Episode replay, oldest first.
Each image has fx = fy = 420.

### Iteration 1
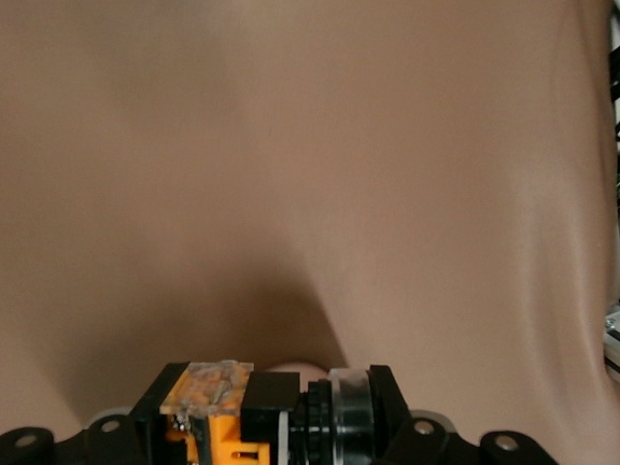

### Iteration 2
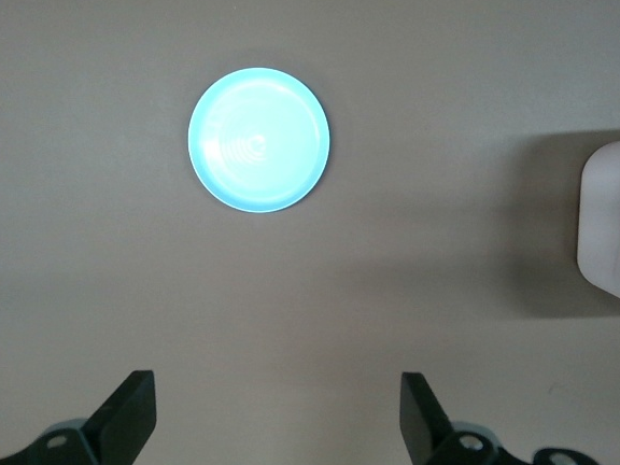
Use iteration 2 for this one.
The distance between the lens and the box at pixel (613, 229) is 483 millimeters.
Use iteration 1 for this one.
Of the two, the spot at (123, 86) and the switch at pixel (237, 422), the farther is the spot at (123, 86).
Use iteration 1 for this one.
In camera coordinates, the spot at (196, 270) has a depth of 358 millimeters.
